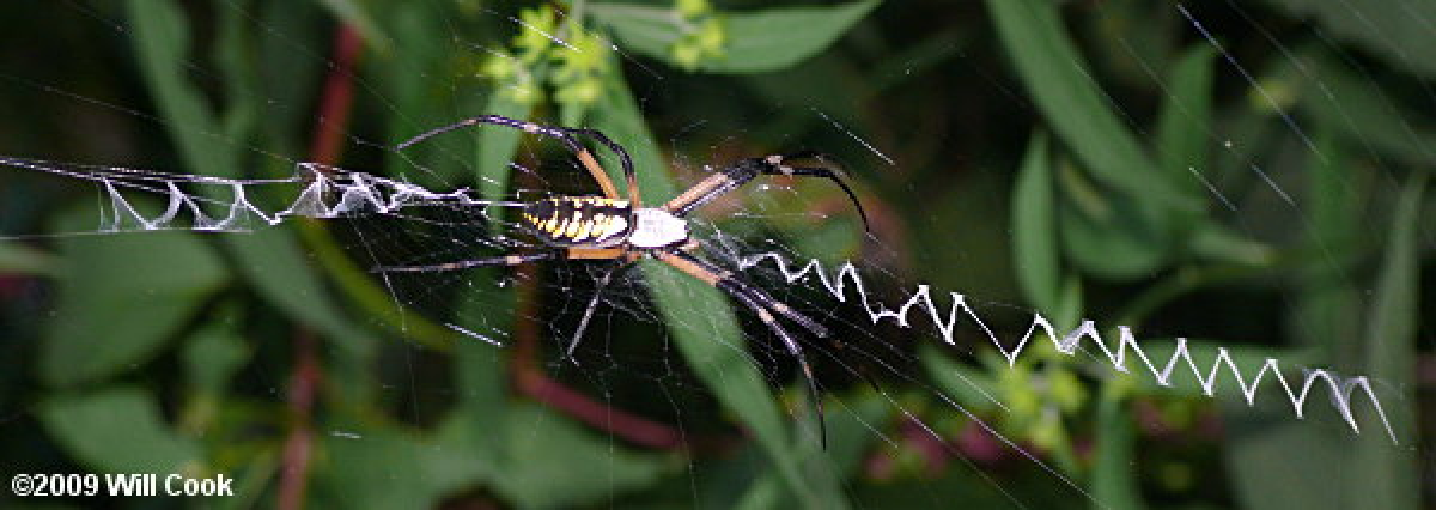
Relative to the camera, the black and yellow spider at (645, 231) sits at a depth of 23 cm.
